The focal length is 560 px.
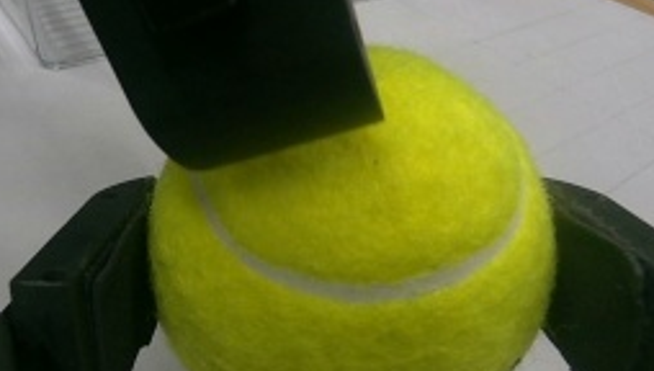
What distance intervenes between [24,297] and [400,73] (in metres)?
0.050

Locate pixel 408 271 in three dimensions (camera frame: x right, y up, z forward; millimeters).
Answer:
(8, -9, 56)

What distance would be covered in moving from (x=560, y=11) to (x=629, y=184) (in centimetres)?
18.3

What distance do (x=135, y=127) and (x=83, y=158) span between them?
0.090 feet

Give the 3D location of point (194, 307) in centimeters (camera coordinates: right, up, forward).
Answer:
(-1.5, -1.4, 6.1)

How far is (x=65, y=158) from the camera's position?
0.211m

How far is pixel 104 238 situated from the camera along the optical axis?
0.072 m

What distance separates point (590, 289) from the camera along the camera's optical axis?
3.02 inches

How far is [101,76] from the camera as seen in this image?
258 mm

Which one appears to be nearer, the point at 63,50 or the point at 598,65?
the point at 63,50

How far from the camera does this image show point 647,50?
34.9cm

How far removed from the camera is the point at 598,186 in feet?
0.779

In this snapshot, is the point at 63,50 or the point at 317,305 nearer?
the point at 317,305

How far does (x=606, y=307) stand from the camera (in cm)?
7.4

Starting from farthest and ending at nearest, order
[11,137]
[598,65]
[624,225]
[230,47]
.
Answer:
1. [598,65]
2. [11,137]
3. [624,225]
4. [230,47]

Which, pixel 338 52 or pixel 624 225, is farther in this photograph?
pixel 624 225

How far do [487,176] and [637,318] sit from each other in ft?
0.089

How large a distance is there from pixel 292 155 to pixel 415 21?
1.010ft

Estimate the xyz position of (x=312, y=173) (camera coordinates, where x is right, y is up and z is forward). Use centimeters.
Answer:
(-0.2, 0.1, 5.7)

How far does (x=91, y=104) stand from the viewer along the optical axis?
0.241m

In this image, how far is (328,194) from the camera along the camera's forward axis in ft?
0.186

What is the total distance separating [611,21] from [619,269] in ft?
1.179

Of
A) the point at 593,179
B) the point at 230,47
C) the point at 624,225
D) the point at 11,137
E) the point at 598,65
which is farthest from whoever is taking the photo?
the point at 598,65
